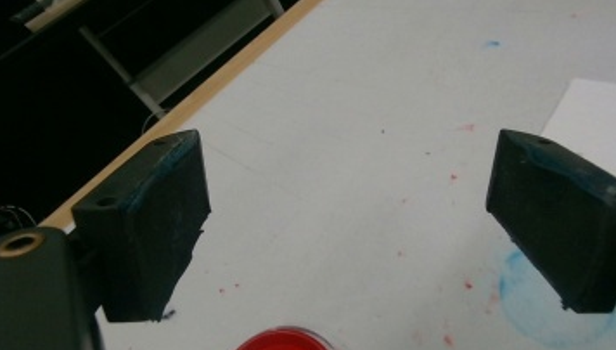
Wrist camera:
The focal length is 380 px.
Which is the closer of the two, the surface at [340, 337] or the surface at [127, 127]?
surface at [340, 337]
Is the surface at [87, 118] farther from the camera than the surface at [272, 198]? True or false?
true
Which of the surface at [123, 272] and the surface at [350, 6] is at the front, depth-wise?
surface at [123, 272]
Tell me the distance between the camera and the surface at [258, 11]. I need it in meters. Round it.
1.85
